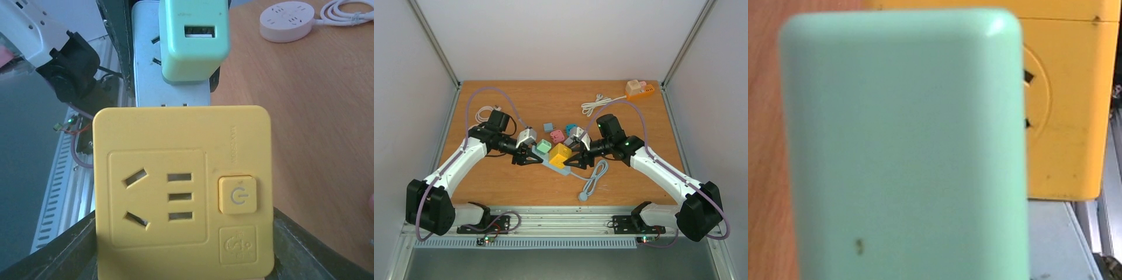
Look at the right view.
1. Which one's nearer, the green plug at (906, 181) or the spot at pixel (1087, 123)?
green plug at (906, 181)
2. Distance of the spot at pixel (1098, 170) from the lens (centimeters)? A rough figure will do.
11
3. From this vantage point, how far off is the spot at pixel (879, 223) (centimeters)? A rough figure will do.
6
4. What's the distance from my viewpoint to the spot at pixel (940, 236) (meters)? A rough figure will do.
0.06
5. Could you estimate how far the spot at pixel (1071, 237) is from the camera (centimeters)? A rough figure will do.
9
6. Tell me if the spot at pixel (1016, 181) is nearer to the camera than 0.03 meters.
no
